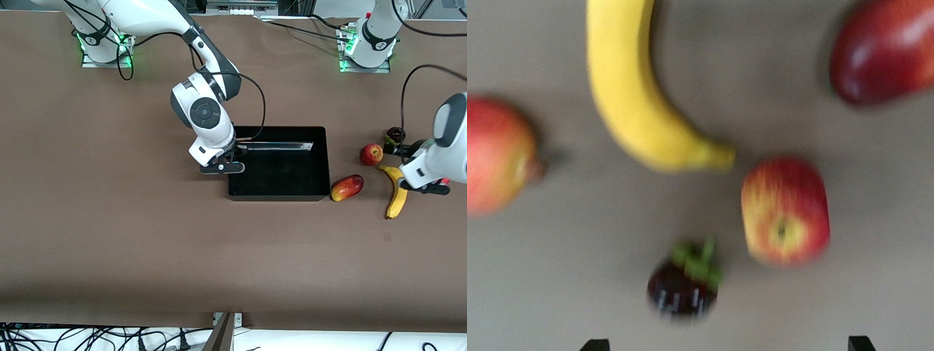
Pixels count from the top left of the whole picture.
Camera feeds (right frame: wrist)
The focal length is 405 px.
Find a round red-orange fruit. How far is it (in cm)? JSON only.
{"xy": [473, 154], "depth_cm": 24.7}
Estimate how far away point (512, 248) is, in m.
0.371
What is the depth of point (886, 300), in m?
0.410
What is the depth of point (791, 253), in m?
0.286
